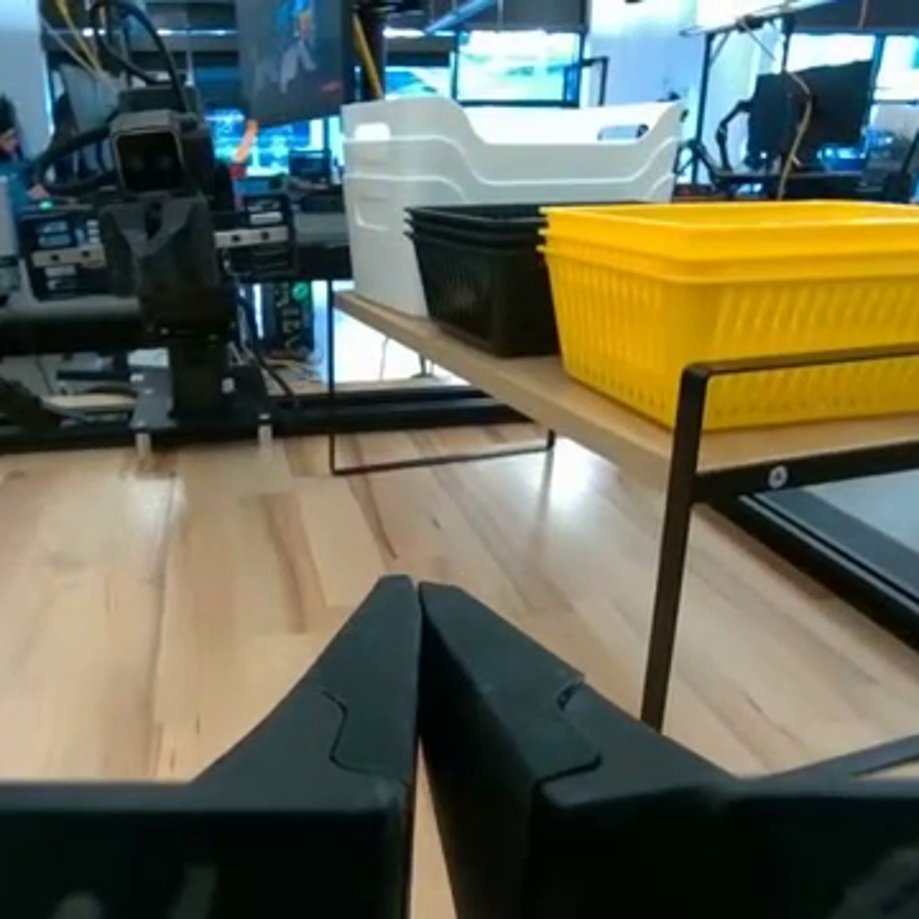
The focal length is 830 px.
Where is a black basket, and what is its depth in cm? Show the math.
Position in the image: (488, 297)
Edge pixels: (483, 246), (483, 348)
Apparent span = 348 - 246 = 102 px
True span ~ 5.2 cm
Distance = focal length * true span / apparent span = 830 * 5.2 / 102 = 42.3 cm
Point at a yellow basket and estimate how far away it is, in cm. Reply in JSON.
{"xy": [687, 282], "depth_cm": 26.5}
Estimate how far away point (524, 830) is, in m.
0.07
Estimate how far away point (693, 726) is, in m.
0.38
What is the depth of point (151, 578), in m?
0.51
